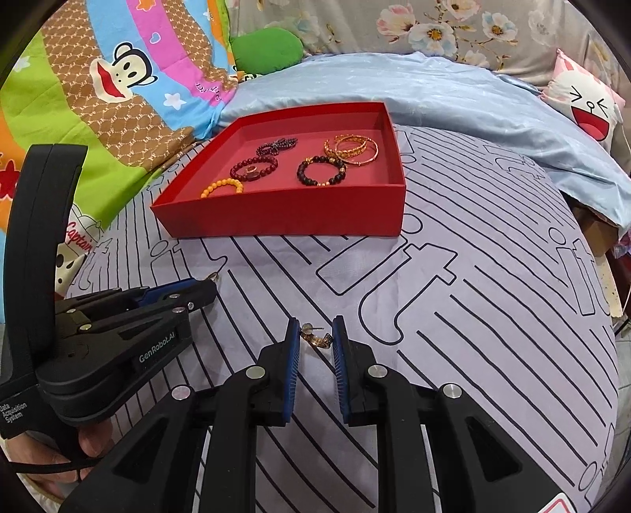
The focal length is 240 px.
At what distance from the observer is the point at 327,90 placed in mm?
418

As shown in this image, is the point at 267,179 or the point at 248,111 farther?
the point at 248,111

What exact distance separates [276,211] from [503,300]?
189 millimetres

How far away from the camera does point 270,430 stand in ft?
0.396

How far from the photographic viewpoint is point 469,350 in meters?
0.127

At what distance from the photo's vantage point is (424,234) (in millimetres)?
190

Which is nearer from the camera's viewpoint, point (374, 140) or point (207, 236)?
point (207, 236)

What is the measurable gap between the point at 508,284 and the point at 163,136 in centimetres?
63.4

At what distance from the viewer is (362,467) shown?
0.099 meters

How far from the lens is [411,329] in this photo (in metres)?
0.145

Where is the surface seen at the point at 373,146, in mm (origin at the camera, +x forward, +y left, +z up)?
(295, -76, 160)

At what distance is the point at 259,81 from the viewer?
0.652m

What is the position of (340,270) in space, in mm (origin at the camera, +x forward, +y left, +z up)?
(182, -18, -4)

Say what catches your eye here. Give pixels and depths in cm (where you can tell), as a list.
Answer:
- small gold earring (313, 336)
- red box (284, 213): 18.9 cm

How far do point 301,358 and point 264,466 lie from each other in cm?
7.5

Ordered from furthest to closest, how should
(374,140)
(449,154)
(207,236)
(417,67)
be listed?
(417,67), (374,140), (449,154), (207,236)

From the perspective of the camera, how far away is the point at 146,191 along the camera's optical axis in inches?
13.72

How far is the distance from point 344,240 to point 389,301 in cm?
6.4
